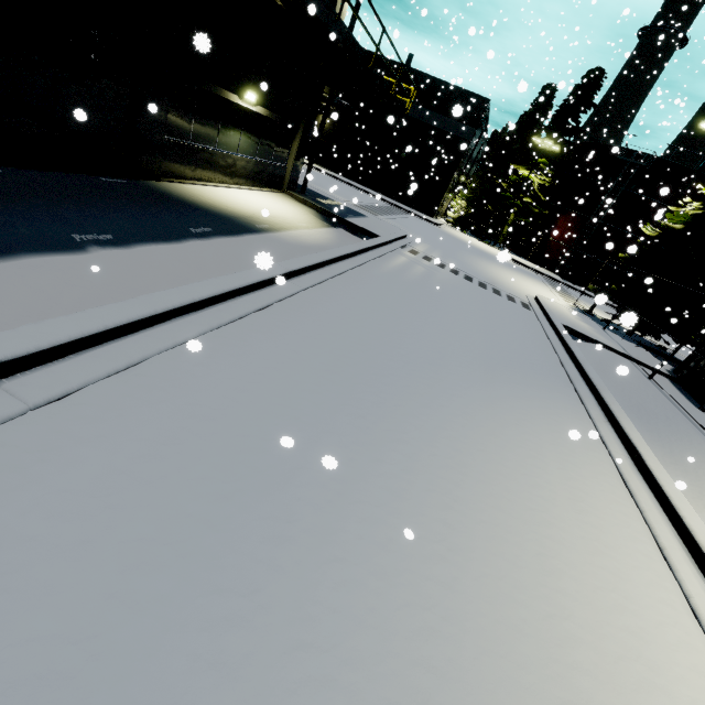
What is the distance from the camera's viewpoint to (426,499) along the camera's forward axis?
3736 mm

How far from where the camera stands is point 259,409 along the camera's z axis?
3.92m

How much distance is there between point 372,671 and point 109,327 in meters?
3.85

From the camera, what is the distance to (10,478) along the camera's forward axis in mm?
2438

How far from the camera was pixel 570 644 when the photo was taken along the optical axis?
298cm

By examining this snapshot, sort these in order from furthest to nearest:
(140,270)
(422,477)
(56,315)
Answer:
(140,270), (56,315), (422,477)

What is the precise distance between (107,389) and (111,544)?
62.2 inches

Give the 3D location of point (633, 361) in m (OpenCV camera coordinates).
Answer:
(11.00, 0.37, 13.78)

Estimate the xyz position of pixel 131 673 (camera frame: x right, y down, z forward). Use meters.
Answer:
(-1.18, 1.72, 1.88)

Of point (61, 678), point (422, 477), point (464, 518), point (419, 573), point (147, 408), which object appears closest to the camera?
point (61, 678)

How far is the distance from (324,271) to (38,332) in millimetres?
6170

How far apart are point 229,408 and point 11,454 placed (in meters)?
1.69

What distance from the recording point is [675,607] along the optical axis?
381 centimetres

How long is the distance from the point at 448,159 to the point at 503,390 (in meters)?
34.6

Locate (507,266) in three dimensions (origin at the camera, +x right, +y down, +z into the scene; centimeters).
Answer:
(1209, -675, 2753)

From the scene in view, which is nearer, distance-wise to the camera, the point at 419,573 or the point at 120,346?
the point at 419,573

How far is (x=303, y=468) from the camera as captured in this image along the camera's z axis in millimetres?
3467

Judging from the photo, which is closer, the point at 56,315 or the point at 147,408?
the point at 147,408

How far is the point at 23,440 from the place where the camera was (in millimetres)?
2689

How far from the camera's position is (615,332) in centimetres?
1766

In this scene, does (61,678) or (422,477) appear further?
(422,477)

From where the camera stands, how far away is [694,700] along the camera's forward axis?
2982mm

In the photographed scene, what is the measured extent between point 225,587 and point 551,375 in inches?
349
